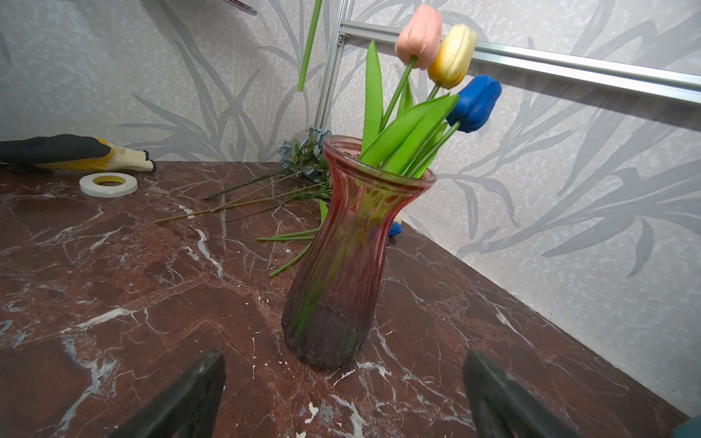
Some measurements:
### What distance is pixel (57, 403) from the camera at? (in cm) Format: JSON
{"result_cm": 19.1}

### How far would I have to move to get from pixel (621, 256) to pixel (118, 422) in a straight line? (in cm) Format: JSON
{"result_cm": 71.3}

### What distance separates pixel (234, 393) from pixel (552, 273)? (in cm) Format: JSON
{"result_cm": 59.5}

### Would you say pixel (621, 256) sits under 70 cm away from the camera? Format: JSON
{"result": true}

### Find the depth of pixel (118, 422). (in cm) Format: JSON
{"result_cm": 19.2}

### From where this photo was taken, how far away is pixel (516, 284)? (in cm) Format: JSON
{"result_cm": 54.4}

